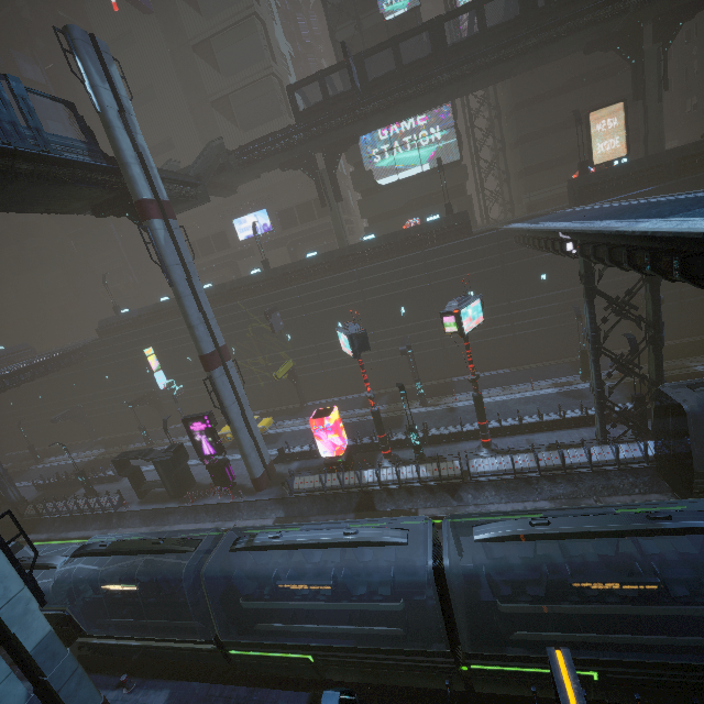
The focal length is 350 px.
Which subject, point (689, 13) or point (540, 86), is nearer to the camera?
point (689, 13)

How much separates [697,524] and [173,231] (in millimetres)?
24735

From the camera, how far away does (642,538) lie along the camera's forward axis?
10344mm

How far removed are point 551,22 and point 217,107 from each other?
37744 mm

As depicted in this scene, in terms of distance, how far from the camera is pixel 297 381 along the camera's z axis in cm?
3619

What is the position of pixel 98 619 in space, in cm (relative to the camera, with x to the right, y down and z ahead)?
(-1020, 1078, 1416)

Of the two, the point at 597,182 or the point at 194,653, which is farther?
the point at 597,182

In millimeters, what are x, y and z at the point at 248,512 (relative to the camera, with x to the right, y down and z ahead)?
(-6908, 10635, 23391)

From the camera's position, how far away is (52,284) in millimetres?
57812

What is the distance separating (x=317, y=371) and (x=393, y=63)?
30.6 meters

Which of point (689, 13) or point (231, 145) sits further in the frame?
point (231, 145)

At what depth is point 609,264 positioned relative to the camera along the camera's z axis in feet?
44.7

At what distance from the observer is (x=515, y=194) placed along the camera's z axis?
40062 millimetres

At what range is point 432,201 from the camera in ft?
129

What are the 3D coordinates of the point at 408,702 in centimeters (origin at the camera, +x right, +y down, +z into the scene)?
(178, 1100, 1105)

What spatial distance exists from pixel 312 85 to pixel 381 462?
6918cm

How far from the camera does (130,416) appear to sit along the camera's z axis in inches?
1720

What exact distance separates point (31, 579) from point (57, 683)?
345 cm

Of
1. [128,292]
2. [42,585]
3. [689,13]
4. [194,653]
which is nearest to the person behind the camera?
[194,653]

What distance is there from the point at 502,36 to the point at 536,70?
11.1 m

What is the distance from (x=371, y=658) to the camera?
10977mm

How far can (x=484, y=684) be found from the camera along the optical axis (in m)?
10.5

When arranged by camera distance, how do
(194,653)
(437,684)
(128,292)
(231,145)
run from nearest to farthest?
(437,684)
(194,653)
(231,145)
(128,292)
